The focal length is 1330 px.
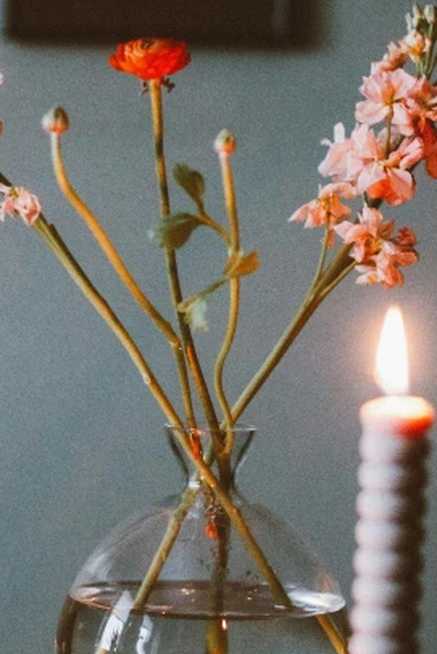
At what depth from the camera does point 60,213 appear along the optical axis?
4.54 ft

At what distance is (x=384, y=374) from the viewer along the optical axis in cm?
66

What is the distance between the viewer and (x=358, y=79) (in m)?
1.40

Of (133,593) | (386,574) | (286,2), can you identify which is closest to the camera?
(386,574)

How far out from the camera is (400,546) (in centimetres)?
63

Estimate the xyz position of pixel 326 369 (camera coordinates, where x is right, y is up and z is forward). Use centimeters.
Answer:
(11, -4, 141)

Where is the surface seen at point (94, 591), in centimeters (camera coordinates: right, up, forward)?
(-9, -18, 92)

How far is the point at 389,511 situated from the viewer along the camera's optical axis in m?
0.63

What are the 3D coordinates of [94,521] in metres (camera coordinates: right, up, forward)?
(-0.13, -0.20, 1.40)

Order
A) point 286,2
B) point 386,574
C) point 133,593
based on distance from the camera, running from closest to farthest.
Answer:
1. point 386,574
2. point 133,593
3. point 286,2

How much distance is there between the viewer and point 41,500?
1.40 meters

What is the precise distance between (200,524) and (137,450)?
19.5 inches

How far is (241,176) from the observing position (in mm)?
1398

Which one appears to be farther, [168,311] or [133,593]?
[168,311]

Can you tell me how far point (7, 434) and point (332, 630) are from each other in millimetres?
574

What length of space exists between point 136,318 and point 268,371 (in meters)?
0.47

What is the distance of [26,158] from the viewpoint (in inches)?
54.3

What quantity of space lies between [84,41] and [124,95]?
0.07m

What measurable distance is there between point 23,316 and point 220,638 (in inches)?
23.5

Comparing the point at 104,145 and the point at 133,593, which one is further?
the point at 104,145

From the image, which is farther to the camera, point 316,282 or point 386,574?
point 316,282

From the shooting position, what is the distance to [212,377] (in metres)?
1.39

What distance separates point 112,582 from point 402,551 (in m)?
0.33
